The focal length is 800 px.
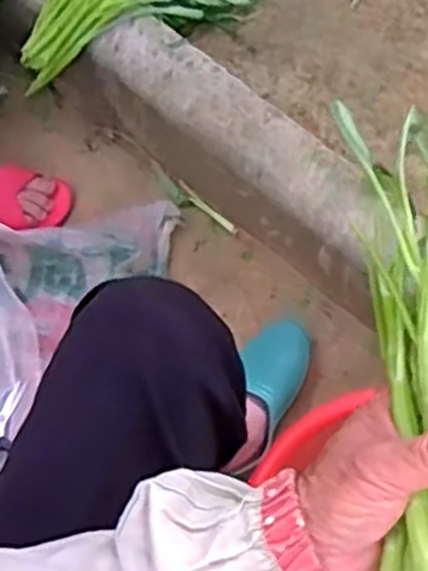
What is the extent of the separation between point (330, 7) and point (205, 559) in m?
0.961

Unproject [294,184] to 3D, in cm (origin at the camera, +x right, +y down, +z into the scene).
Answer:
(9.3, -11.2, 94.2)

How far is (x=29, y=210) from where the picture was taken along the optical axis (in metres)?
1.079

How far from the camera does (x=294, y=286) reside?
1.057 meters

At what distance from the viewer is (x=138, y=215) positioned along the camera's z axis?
42.49 inches

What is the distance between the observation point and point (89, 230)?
106.0cm

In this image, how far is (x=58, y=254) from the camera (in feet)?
3.424

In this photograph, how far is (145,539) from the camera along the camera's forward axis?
0.346 metres

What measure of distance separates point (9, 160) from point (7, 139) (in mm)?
39

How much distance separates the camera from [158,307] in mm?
536

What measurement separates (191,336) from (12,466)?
0.143 m

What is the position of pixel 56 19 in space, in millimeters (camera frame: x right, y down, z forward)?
(-194, -324, 1053)

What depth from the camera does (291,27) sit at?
1.131m

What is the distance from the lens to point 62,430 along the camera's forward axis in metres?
0.498

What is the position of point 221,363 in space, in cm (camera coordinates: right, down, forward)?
(0.5, 5.5, 55.6)

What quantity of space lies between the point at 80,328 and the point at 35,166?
2.143 ft
